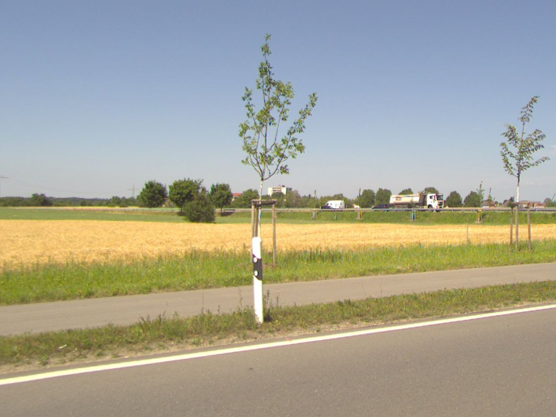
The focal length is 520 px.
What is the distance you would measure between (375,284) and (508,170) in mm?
10655

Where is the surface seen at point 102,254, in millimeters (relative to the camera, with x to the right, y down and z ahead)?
(-4624, 1158, 14434)

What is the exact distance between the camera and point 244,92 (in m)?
14.1

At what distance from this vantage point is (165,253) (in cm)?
1430

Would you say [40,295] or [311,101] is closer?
[40,295]

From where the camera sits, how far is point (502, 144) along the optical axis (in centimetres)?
1837

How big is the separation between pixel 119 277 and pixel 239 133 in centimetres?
468

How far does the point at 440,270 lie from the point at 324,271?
287cm

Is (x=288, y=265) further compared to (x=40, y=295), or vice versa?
(x=288, y=265)

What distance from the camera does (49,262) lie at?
12496 mm

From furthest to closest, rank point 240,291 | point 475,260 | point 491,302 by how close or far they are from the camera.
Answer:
point 475,260, point 240,291, point 491,302

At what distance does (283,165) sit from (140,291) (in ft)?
19.7

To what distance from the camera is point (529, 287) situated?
327 inches

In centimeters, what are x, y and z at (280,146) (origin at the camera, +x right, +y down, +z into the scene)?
(9, -165, 1445)

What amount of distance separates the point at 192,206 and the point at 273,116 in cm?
6582

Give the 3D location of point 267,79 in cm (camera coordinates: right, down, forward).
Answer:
(-25, -341, 1434)

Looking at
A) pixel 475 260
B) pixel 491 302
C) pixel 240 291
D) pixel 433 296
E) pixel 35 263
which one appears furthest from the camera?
pixel 475 260

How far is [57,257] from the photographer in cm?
1397

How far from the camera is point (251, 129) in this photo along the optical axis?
14886 mm

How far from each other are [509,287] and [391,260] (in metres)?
6.76

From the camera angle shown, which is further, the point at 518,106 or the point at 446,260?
the point at 518,106

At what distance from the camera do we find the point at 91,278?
11.7 m

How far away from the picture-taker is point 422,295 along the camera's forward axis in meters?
7.83
